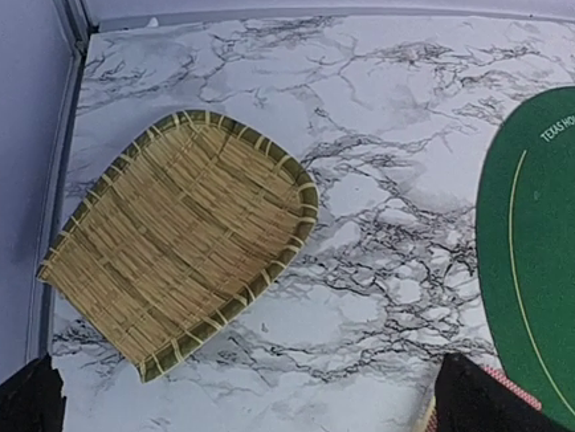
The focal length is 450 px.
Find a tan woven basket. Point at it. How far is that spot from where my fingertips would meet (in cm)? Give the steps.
Where the fingertips would meet: at (246, 388), depth ≈ 9.3 cm
Tan woven basket: at (198, 216), depth ≈ 37.4 cm
Ahead = object depth − fingertip depth = 37.4 − 9.3 = 28.1 cm
Right of the fingertips ≈ -3.8 cm
Down from the fingertips ≈ -0.2 cm
Total distance = √(ahead² + right² + down²) = √(28.1² + (-3.8)² + (-0.2)²) = 28.4 cm
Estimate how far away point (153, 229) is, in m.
0.364
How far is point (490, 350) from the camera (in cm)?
30.7
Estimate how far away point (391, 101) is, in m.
0.447
